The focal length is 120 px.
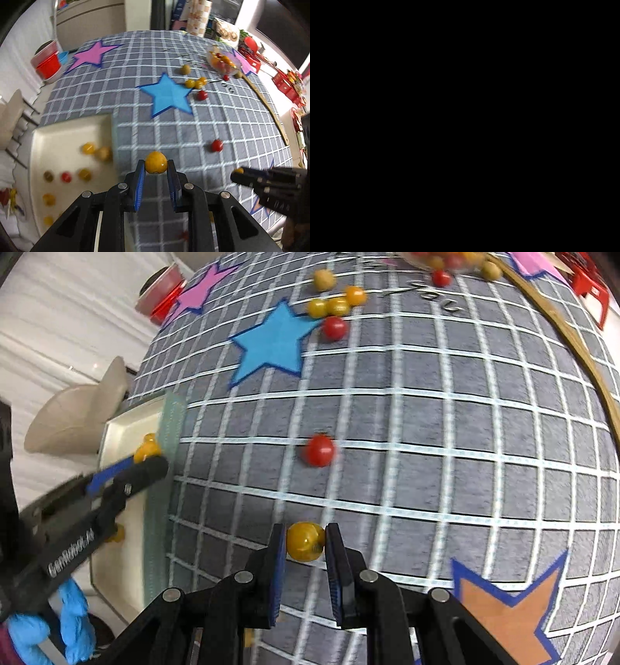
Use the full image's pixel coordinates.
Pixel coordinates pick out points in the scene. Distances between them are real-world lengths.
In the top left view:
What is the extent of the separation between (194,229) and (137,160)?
0.519 feet

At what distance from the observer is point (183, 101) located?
0.242 meters

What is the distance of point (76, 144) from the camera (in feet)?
0.619

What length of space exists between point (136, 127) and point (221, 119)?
0.587 ft

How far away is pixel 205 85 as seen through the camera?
26.8cm

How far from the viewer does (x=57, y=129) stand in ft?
0.605

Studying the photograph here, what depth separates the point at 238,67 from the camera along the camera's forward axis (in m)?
0.274

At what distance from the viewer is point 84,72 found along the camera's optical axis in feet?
0.898

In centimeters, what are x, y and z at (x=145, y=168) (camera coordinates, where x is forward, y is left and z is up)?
(11.5, 1.1, -3.6)

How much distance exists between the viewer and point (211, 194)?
6.5 centimetres

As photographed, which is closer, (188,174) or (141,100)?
(188,174)

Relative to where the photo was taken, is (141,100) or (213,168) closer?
(213,168)

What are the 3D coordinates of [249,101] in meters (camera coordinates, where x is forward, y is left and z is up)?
(0.265, -0.274, 0.092)

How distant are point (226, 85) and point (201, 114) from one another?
15.2 cm

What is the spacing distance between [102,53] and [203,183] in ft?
1.525

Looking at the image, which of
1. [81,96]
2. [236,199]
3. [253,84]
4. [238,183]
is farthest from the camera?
[253,84]

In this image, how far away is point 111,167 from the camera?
17.9cm
